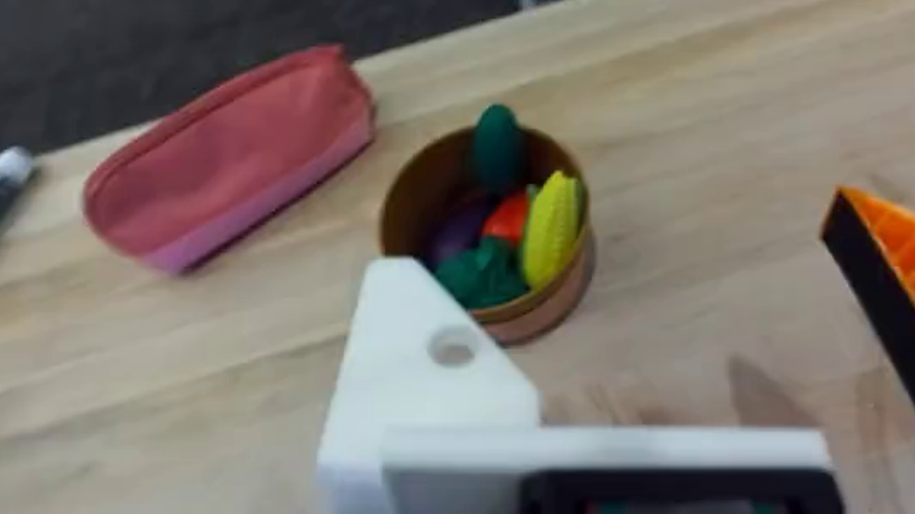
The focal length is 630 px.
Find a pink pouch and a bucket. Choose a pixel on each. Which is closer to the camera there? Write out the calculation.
Pink pouch: at (227, 153), depth ≈ 51.1 cm
Bucket: at (485, 246), depth ≈ 44.0 cm
Compare the depths: 44.0 < 51.1
Closer: bucket
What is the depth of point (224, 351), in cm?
50.5
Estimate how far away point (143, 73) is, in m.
2.087
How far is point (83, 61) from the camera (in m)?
2.157
